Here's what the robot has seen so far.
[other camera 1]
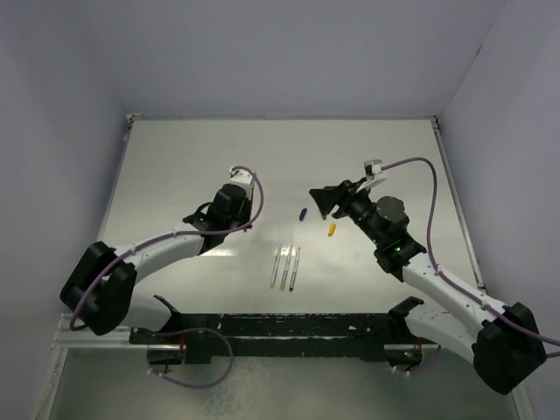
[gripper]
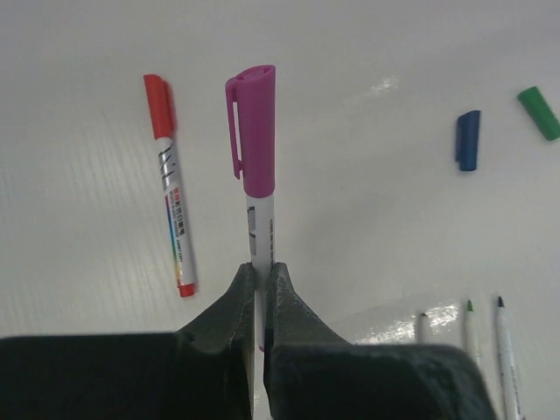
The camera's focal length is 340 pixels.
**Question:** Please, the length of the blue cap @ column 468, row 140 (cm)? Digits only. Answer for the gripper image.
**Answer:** 4.1

